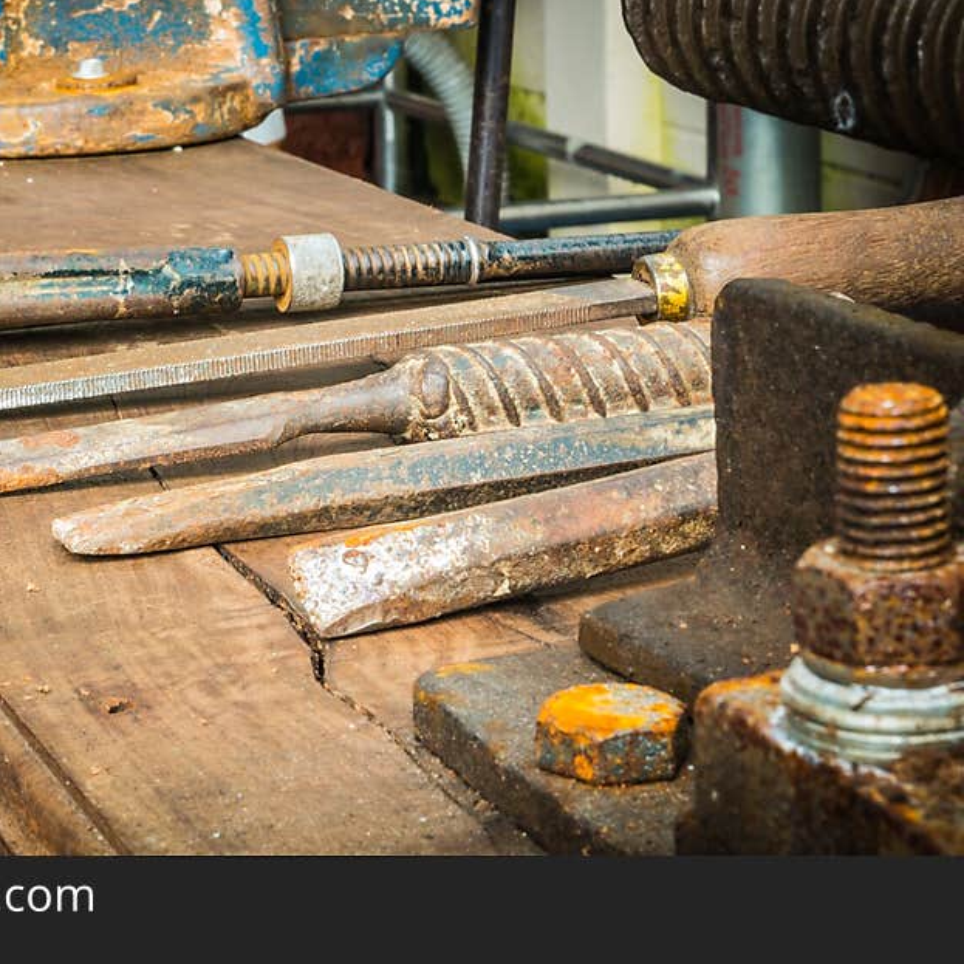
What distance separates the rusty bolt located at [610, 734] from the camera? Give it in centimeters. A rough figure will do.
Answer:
about 75 centimeters
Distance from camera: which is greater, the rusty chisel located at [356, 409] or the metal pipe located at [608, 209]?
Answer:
the metal pipe
